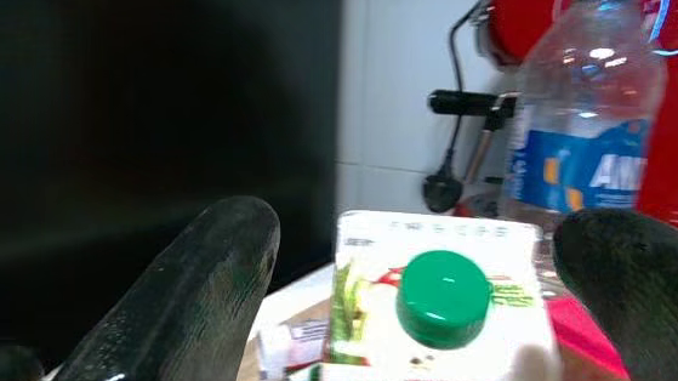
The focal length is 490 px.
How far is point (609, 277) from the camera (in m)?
0.085
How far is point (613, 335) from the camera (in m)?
0.087
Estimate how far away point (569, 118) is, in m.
0.218
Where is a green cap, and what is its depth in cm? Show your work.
Position in the image: (445, 297)
Edge pixels: (426, 344), (458, 254)
Span in the image = √((458 − 426)² + (344 − 254)²) = 96 px
Actual span ≈ 2.8 cm
Distance from the camera = focal length × actual span ÷ span in the image = 490 × 2.8 ÷ 96 = 14.3 cm
